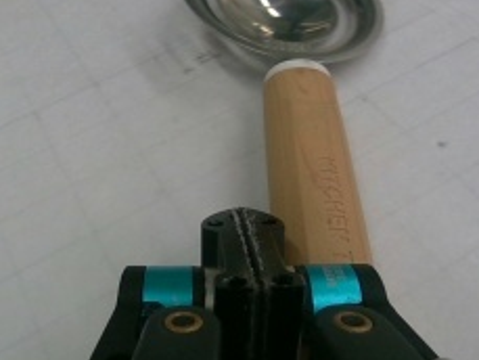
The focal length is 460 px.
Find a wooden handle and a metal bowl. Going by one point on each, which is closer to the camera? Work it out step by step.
Wooden handle: at (314, 193), depth ≈ 10.1 cm
Metal bowl: at (314, 19), depth ≈ 16.1 cm
Depths: 10.1 < 16.1
Closer to the camera: wooden handle
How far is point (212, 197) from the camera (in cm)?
13.1
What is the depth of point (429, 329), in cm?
10.4
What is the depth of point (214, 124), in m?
0.15
